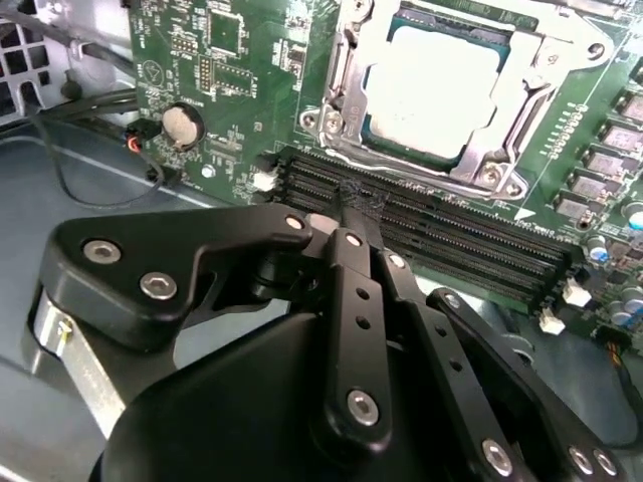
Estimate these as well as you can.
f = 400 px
From this vantage point, how far off is the green board at column 230, row 59? -> 7.0in
what depth is the cpu cover at column 481, row 165 at -> 6.4in
From this vantage point, how far off is point column 204, row 205? -> 8.9in
Between point column 603, row 18 and point column 23, row 64, which is further from where the shot was taken? -> Point column 23, row 64
The coin battery at column 182, row 123 from the green board at column 230, row 59, distance? -> 1.7in
